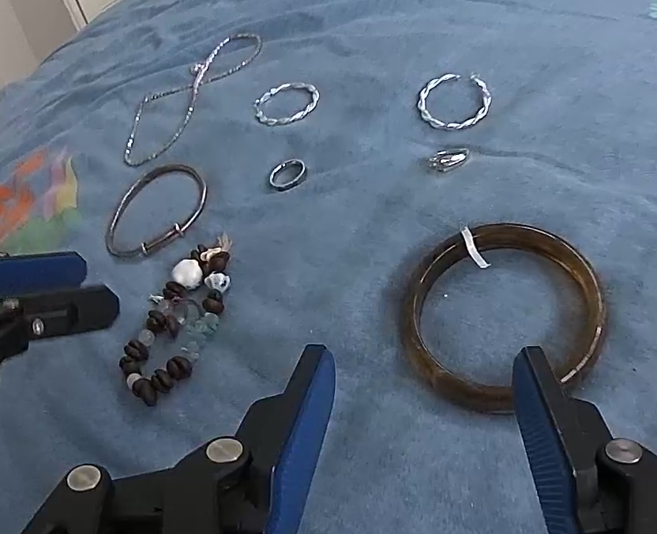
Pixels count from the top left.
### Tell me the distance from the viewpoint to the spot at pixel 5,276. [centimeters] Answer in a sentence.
The spot at pixel 5,276 lies at roughly 20.6 cm from the camera.

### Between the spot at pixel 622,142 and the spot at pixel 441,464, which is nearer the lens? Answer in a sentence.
Out of the spot at pixel 441,464 and the spot at pixel 622,142, closest to the camera is the spot at pixel 441,464.

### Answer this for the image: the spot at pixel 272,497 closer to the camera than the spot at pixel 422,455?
Yep.

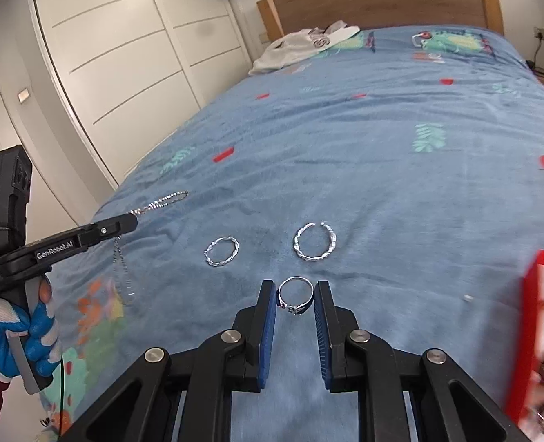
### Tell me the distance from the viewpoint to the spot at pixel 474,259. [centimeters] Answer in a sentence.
The spot at pixel 474,259 lies at roughly 15.5 cm from the camera.

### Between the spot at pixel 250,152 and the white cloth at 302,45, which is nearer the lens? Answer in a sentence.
Out of the white cloth at 302,45 and the spot at pixel 250,152, closest to the camera is the spot at pixel 250,152.

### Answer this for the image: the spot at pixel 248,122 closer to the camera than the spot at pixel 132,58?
Yep.

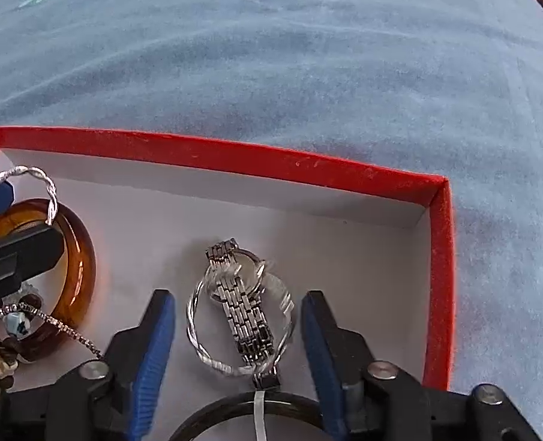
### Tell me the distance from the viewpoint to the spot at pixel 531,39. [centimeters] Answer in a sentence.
The spot at pixel 531,39 lies at roughly 22.1 cm from the camera.

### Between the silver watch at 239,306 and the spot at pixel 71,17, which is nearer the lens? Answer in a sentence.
Out of the spot at pixel 71,17 and the silver watch at 239,306, closest to the camera is the silver watch at 239,306.

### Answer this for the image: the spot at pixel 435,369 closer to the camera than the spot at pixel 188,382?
Yep.

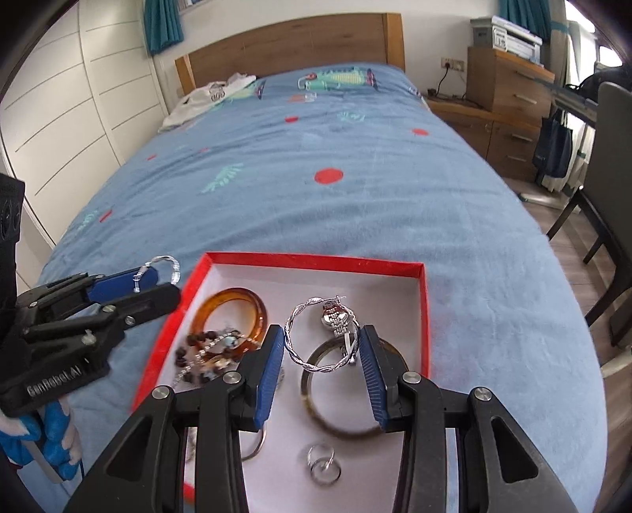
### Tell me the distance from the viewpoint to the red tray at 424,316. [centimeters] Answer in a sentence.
The red tray at 424,316 lies at roughly 15.4 cm from the camera.

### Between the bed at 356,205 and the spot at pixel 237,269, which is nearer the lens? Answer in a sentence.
Out of the spot at pixel 237,269 and the bed at 356,205, closest to the camera is the spot at pixel 237,269.

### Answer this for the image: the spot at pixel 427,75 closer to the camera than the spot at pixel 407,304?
Nope.

